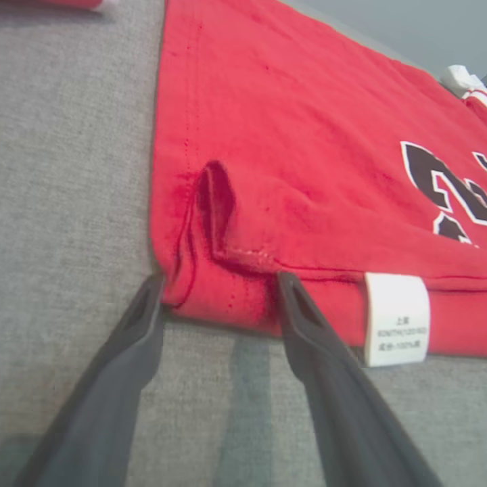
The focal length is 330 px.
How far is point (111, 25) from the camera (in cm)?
14.4
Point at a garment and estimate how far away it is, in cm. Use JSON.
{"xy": [328, 161], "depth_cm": 15.7}
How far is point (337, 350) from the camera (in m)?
0.07
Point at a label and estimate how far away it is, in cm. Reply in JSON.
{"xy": [398, 325], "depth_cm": 11.2}
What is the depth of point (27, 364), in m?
0.08
